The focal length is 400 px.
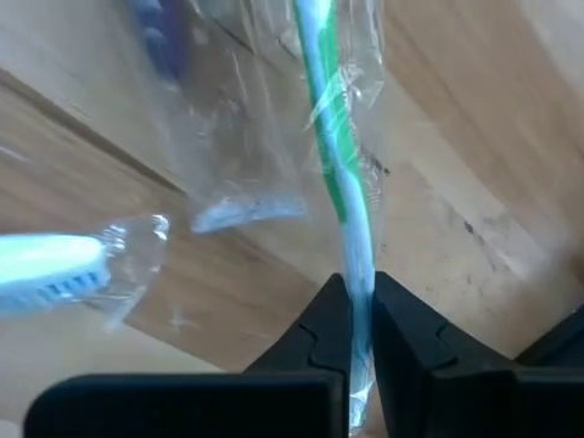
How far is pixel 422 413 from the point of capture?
5.8cm

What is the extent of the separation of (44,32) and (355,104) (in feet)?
0.214

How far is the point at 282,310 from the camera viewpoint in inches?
4.82

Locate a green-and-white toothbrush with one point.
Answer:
(336,183)

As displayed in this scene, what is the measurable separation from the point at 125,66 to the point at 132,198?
31mm

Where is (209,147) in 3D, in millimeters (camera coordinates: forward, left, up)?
(96, 19, 17)

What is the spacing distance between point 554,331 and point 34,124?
17.6 cm

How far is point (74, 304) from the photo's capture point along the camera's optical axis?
0.357 ft

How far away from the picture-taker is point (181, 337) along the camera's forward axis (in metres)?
0.121

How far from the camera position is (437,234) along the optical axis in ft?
0.386

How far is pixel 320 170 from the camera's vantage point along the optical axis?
0.102 metres

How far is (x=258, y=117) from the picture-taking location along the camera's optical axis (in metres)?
0.094

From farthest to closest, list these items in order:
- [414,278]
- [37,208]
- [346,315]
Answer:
[414,278], [37,208], [346,315]

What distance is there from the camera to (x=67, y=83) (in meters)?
0.086

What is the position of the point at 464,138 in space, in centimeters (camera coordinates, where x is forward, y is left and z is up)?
(10.4, -4.7, 2.2)

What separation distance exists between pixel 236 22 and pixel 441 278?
0.096 meters

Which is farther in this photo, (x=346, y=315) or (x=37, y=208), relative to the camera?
(x=37, y=208)

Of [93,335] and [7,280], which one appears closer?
[7,280]
